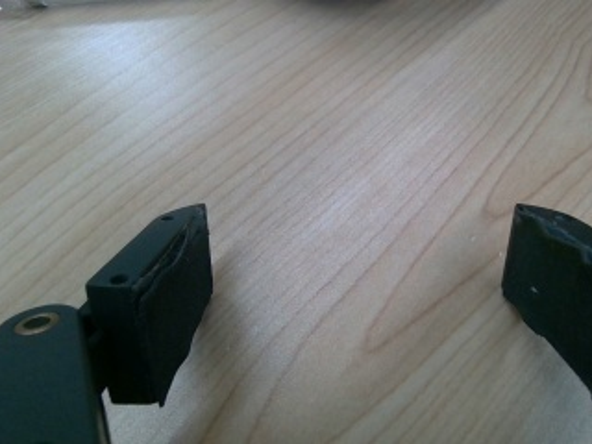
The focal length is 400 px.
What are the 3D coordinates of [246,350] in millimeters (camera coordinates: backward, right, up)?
(-98, -12, -31)

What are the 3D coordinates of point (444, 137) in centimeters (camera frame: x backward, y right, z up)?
(-12.2, 4.6, 2.6)

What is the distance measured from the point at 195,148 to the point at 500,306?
9.8 cm

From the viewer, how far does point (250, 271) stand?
10.7 cm

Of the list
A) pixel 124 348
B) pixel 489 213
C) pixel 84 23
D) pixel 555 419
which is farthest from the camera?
pixel 84 23

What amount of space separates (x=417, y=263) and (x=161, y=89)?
10.3cm

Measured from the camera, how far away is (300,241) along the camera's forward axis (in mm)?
110

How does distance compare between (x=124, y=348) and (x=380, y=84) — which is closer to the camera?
(x=124, y=348)

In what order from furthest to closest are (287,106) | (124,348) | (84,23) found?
(84,23) > (287,106) > (124,348)

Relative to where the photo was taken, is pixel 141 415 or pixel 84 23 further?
pixel 84 23

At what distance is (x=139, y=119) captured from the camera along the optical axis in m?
0.135

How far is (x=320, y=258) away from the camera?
0.351 feet

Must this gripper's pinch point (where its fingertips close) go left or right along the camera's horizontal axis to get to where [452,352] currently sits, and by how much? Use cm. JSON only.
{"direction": "right", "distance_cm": 2.1}

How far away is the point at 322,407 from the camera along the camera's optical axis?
0.090 meters

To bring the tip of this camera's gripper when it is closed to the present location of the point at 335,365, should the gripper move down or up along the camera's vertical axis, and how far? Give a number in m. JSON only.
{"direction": "down", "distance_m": 0.032}

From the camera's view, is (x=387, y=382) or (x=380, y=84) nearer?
(x=387, y=382)

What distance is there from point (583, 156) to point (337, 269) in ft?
0.270

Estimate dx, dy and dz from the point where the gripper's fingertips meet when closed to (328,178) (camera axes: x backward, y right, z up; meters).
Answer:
(-0.008, -0.006, 0.015)

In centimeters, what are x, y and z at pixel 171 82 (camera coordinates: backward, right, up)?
(-14.2, -4.3, 4.9)

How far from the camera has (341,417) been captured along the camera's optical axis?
0.292 ft

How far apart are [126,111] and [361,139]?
7.9 cm

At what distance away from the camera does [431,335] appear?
0.313 feet

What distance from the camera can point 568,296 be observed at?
0.068 meters

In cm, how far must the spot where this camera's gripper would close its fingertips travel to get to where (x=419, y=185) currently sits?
2.4

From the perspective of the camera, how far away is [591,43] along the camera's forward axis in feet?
0.446

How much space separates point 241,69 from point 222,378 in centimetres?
10.2

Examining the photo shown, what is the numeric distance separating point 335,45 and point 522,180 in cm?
8.0
